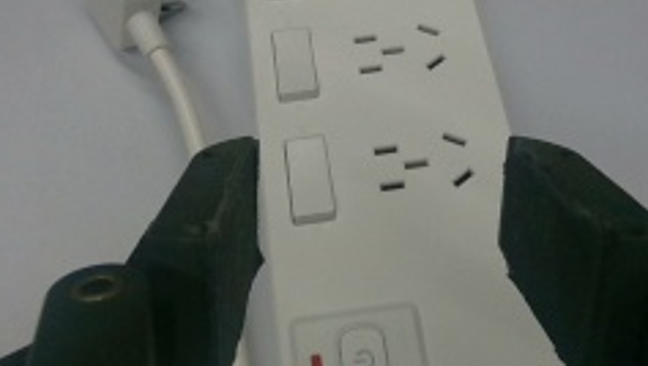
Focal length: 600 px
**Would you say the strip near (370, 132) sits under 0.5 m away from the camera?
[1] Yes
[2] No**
1

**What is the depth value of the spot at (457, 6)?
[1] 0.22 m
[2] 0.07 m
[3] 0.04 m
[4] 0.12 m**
1

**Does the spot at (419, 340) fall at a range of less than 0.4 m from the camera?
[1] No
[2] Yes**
2

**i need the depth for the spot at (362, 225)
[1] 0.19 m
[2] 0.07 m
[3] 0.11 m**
1

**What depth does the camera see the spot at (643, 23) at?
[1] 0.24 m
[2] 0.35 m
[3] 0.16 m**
1

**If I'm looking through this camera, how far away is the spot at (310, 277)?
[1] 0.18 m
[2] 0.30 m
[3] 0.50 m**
1

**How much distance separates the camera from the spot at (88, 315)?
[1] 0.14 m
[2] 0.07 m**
2

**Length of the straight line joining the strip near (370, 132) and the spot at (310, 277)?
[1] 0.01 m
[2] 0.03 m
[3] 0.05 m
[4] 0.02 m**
3

